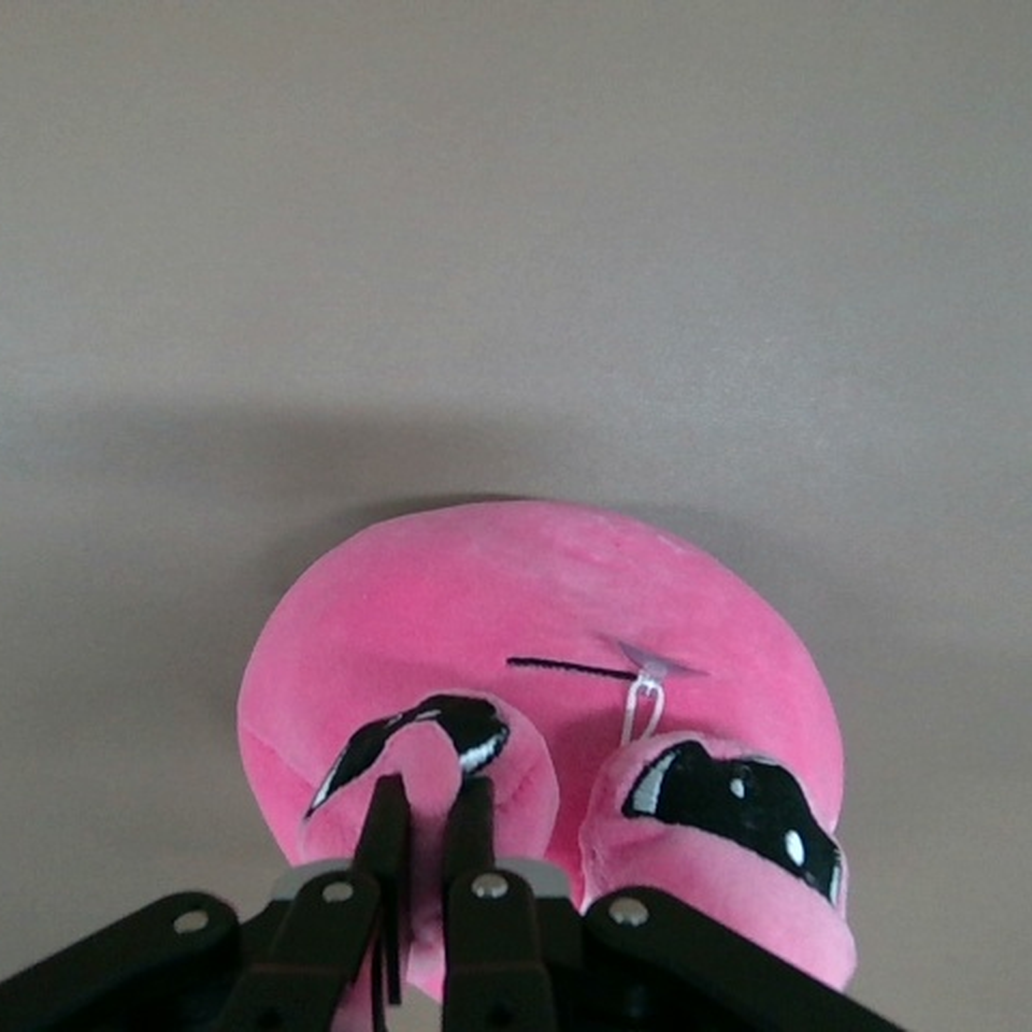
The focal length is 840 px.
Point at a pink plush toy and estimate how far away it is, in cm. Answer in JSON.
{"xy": [566, 654], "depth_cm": 22.9}
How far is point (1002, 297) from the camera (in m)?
0.307
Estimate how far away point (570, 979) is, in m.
0.106
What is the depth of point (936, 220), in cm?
30.5
